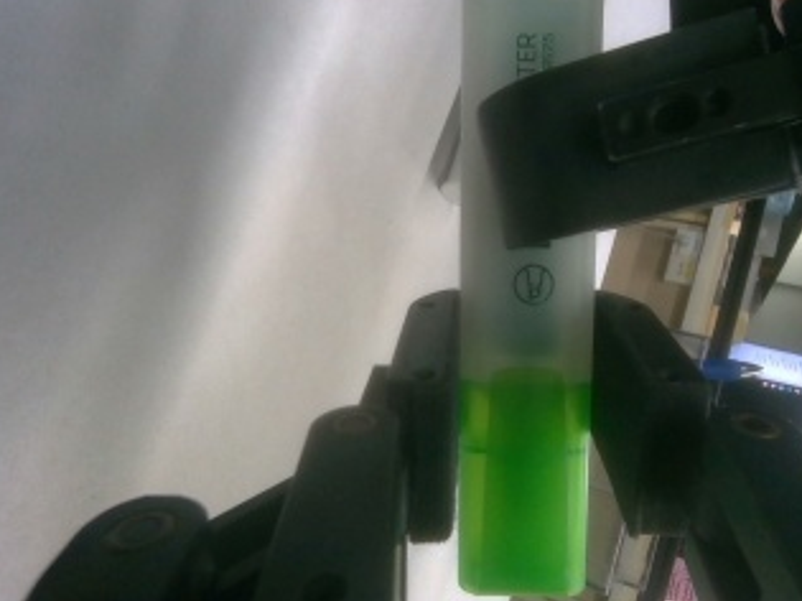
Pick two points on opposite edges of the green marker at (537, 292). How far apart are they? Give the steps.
Physical size ≈ 1.9 cm
Edge pixels: (463, 290), (593, 294)
Apparent size = √((593 - 463)² + (294 - 290)²) = 130 px
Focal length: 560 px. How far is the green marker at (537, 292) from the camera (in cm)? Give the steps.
Distance from the camera = focal length × physical size / apparent size = 560 × 1.9 / 130 = 8.2 cm
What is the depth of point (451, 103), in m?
0.198
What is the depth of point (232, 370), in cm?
13.4
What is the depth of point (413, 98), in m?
0.177
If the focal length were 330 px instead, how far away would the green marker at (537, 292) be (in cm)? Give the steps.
Distance from the camera = focal length × physical size / apparent size = 330 × 1.9 / 130 = 4.8 cm
